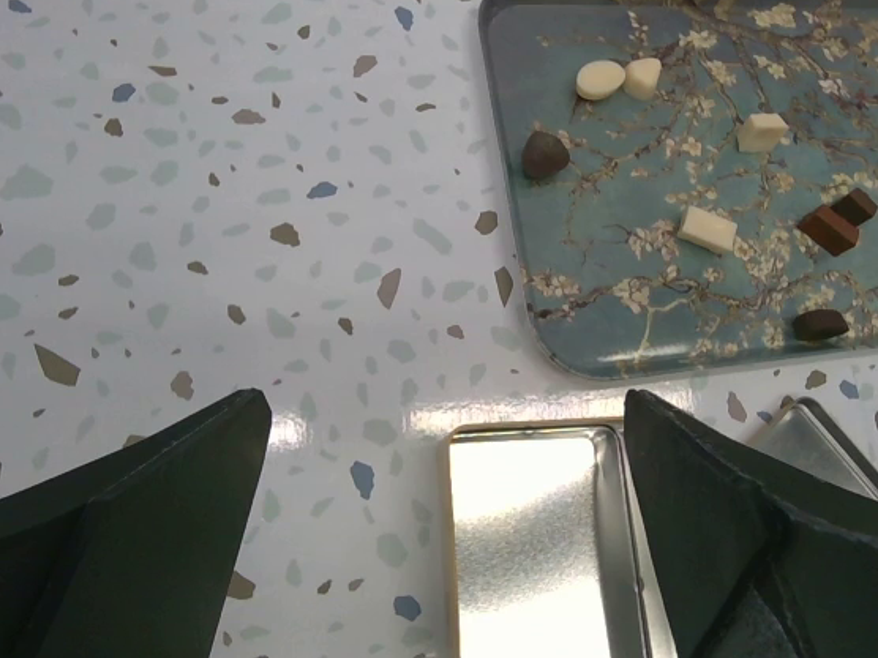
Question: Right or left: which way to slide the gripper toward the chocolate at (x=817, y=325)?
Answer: Right.

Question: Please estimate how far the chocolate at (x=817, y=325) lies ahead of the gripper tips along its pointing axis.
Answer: 6.9 in.

